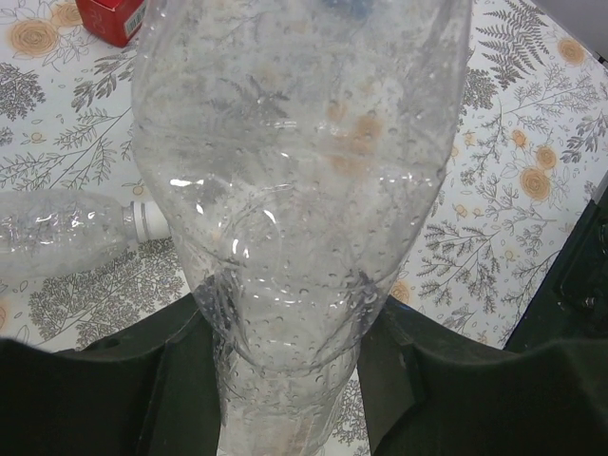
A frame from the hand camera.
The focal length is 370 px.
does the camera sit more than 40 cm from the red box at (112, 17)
No
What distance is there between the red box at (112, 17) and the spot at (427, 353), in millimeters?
About 371 mm
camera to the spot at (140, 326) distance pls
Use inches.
About 3.5 in
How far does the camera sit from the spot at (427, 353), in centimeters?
About 6.5 cm
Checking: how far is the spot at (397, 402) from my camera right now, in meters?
About 0.074 m
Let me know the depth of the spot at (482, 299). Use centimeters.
About 36.4 cm
